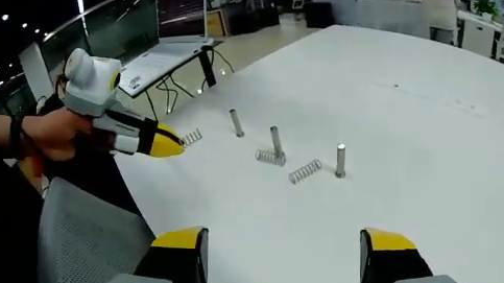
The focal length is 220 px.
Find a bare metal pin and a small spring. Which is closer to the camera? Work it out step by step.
Bare metal pin: at (234, 115), depth ≈ 40.4 cm
Small spring: at (313, 167), depth ≈ 34.1 cm
Depths: 34.1 < 40.4
Closer: small spring
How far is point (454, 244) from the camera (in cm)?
18.9
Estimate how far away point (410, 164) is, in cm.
30.7
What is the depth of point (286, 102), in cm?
50.7
